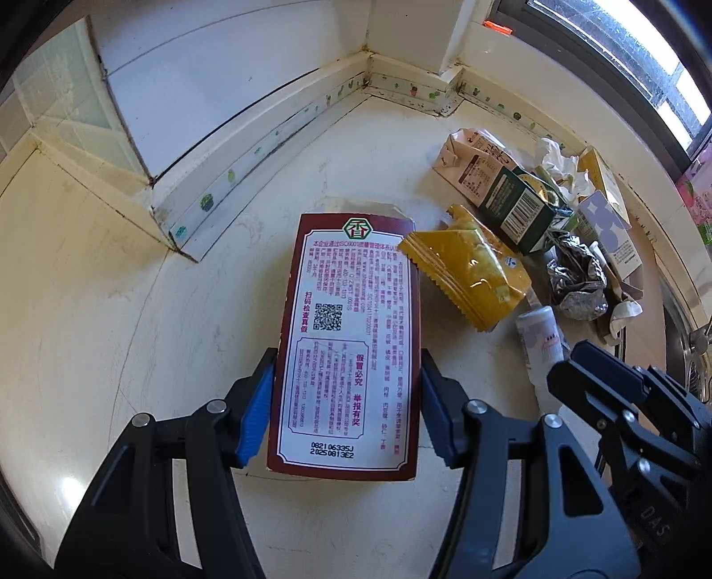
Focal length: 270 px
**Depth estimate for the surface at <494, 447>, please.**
Approximately 0.058 m.

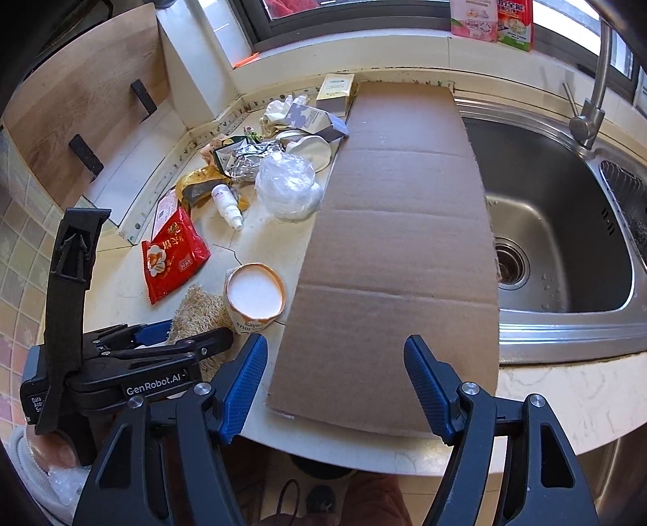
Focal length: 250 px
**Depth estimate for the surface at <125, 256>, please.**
Approximately 0.314 m.

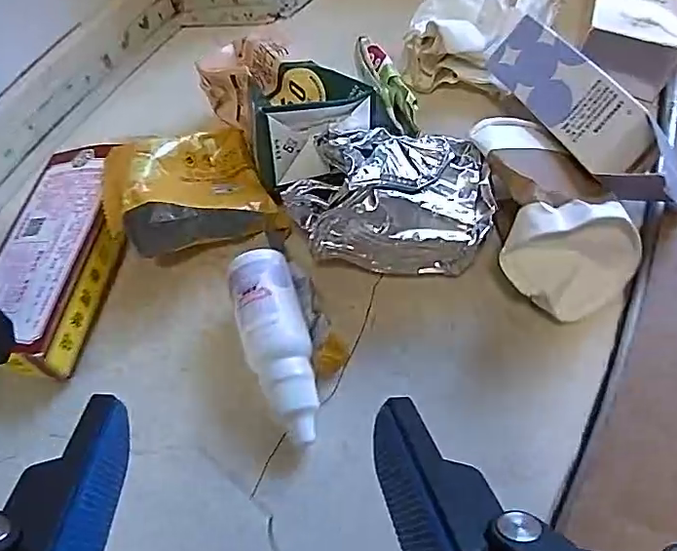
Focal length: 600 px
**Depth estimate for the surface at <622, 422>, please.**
Approximately 0.172 m.

